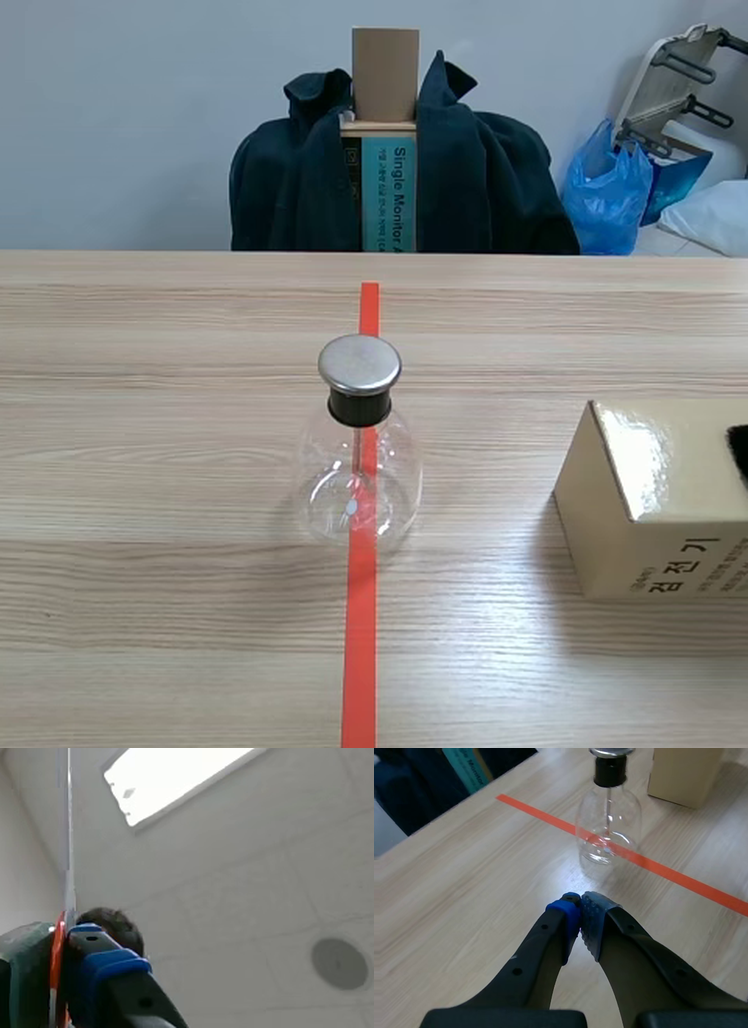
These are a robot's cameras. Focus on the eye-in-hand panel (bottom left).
**Going by depth from the camera, is the spot at [106, 802] the nearer one relative to the spot at [197, 787]? (yes/no)**
No.

**Distance of the spot at [103, 847] from the lens (m)?**
2.33 metres.

**Depth of the spot at [47, 815] from the viewer (m)?**
2.58 metres.

**More than 4 metres between the camera and the spot at [178, 773]? (yes/no)**
No.

**distance camera the spot at [201, 760]
Use m.**
1.74 metres.

**What's the z-distance of the spot at [175, 834] from the camera (m)?**
1.97 metres.

**How far does the spot at [201, 760] sit from the spot at [47, 815] (m)?**
1.14 metres.

